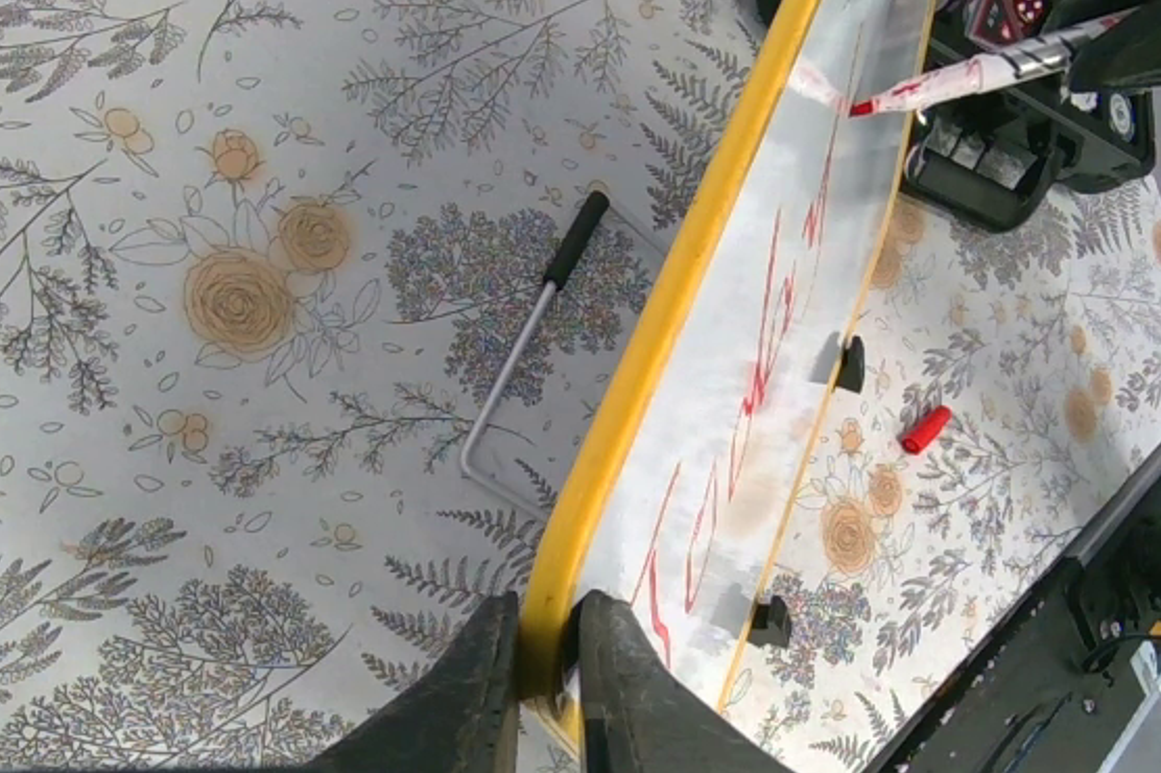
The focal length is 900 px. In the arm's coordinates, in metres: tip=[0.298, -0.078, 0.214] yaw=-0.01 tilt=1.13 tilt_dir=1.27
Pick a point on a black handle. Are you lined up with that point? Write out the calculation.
Black handle: at (596, 205)
Spot straight below the gripper: (275, 642)
Error right in the picture: about 0.130 m
Error up in the picture: about 0.200 m
Picture right, in the arm's axes = (cos(yaw), sin(yaw)) = (cos(-0.01), sin(-0.01)) = (1.000, -0.010)
Picture up, in the arm's axes = (-sin(yaw), cos(yaw)) = (0.010, 1.000)
Move = error right * picture right + error up * picture up = 0.130 * (1.000, -0.010) + 0.200 * (0.010, 1.000) = (0.132, 0.199) m
Target = tip + move = (0.298, -0.078) + (0.132, 0.199) = (0.430, 0.121) m
Length of the move = sqrt(0.132^2 + 0.199^2) = 0.239 m
Lined up (within 0.02 m)? 0.239 >= 0.02, so no
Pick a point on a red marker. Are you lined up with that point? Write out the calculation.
Red marker: at (928, 429)
Spot straight below the gripper: (275, 642)
Error right in the picture: about 0.361 m
Error up in the picture: about 0.129 m
Picture right, in the arm's axes = (cos(yaw), sin(yaw)) = (cos(-0.01), sin(-0.01)) = (1.000, -0.010)
Picture up, in the arm's axes = (-sin(yaw), cos(yaw)) = (0.010, 1.000)
Move = error right * picture right + error up * picture up = 0.361 * (1.000, -0.010) + 0.129 * (0.010, 1.000) = (0.362, 0.125) m
Target = tip + move = (0.298, -0.078) + (0.362, 0.125) = (0.660, 0.047) m
Length of the move = sqrt(0.362^2 + 0.125^2) = 0.383 m
Lined up (within 0.02 m)? 0.383 >= 0.02, so no
